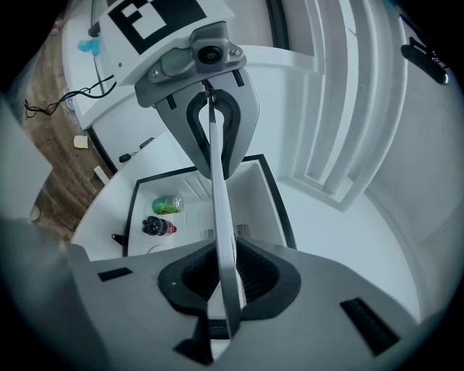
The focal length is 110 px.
the green bottle at pixel x=167, y=206 aperture needed ... 6.7 centimeters
proximity winner the green bottle at pixel x=167, y=206 vs the shelf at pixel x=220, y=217 ... The shelf
the dark bottle at pixel x=157, y=226 camera distance ... 29.6 centimeters
